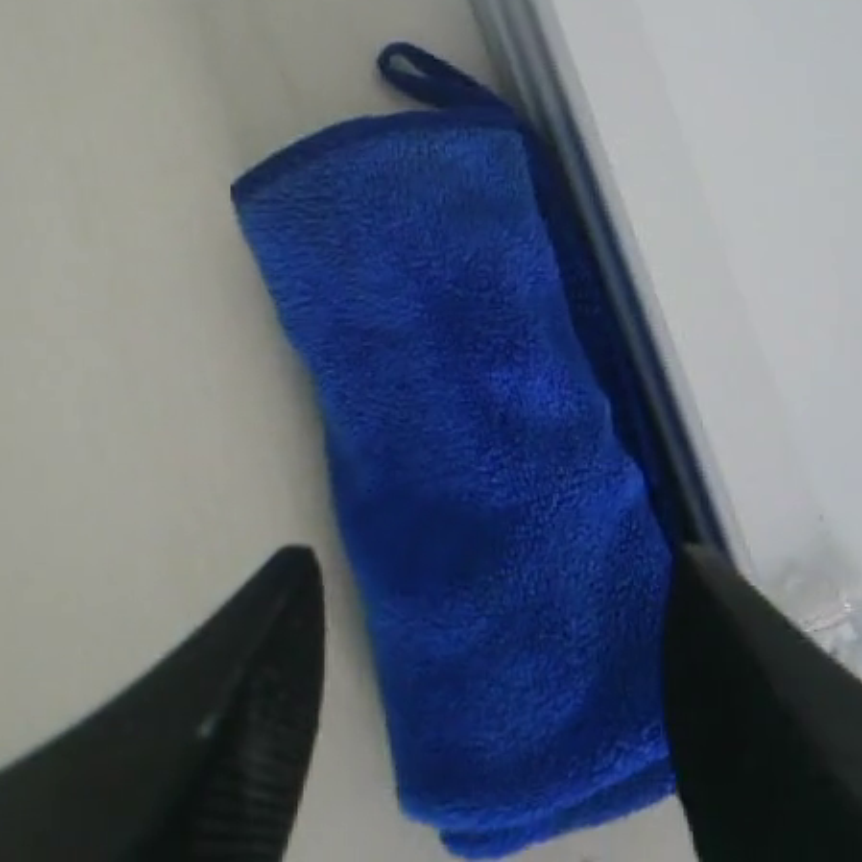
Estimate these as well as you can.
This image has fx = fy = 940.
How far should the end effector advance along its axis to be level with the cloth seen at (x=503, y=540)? 6.2 cm.
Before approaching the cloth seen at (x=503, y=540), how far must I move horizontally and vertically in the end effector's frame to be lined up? 0.1 cm right, then 2.7 cm down.
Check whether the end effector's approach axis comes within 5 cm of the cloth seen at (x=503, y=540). Yes.
